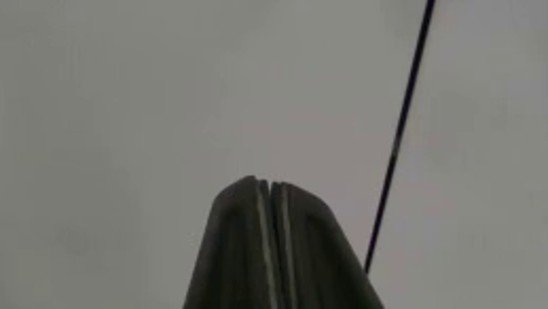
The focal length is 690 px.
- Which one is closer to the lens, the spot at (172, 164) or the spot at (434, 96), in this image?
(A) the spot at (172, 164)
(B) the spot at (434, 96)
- (B)
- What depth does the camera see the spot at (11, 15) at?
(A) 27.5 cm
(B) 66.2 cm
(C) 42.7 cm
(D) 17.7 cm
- (C)
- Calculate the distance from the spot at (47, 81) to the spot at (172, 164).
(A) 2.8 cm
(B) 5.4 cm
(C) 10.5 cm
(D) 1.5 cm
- (C)
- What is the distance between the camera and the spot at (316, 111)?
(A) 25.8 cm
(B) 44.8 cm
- (B)
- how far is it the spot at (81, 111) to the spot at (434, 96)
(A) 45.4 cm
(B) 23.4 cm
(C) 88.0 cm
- (B)
